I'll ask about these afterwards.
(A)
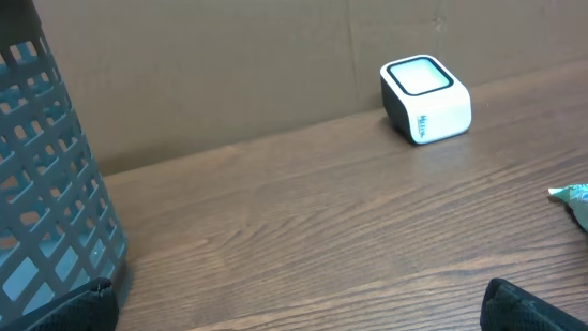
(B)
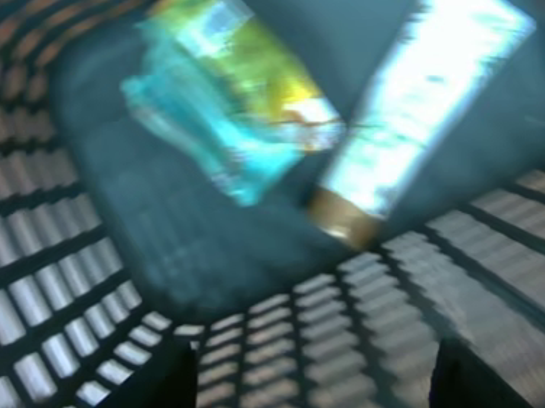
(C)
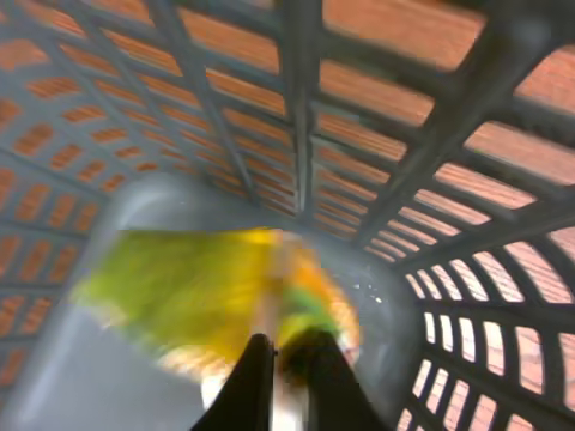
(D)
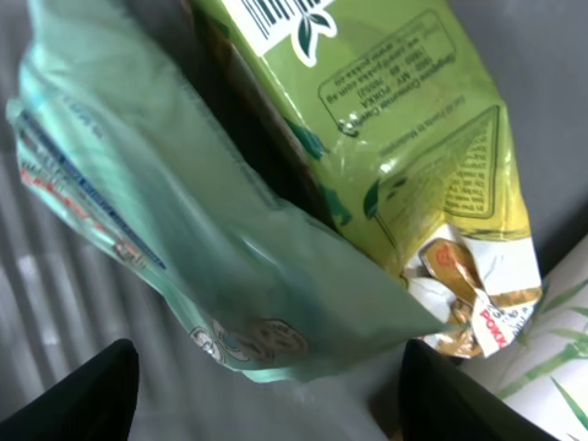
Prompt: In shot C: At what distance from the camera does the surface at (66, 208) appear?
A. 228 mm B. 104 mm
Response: A. 228 mm

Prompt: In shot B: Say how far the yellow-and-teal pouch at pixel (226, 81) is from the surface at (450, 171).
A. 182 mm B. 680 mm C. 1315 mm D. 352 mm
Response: A. 182 mm

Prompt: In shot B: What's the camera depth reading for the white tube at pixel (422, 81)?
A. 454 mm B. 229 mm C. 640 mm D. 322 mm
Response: D. 322 mm

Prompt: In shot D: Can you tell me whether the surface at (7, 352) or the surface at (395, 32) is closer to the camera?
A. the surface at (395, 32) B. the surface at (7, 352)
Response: A. the surface at (395, 32)

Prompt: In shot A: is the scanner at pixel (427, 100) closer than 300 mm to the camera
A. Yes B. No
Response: B. No

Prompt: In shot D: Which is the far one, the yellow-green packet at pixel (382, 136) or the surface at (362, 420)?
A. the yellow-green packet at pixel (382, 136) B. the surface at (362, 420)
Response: B. the surface at (362, 420)

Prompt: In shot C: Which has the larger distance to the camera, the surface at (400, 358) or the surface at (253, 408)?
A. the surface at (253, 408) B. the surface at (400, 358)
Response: B. the surface at (400, 358)

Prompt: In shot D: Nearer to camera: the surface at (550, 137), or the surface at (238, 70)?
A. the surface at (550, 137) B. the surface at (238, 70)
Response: B. the surface at (238, 70)

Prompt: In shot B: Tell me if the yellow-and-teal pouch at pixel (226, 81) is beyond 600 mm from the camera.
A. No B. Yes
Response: A. No

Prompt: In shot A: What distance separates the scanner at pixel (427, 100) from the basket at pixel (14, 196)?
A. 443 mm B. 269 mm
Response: A. 443 mm

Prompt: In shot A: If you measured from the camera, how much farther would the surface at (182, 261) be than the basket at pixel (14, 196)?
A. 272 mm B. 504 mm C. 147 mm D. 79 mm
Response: C. 147 mm

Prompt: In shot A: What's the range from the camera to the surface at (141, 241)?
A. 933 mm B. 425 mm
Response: B. 425 mm

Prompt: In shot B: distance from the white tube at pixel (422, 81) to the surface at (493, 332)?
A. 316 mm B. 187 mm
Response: B. 187 mm

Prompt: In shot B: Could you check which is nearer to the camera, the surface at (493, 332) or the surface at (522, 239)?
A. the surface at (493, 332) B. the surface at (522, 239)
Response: A. the surface at (493, 332)

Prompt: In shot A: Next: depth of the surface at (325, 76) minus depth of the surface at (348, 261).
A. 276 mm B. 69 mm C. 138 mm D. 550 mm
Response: A. 276 mm

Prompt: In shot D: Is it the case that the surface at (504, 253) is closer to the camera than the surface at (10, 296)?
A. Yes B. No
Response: A. Yes

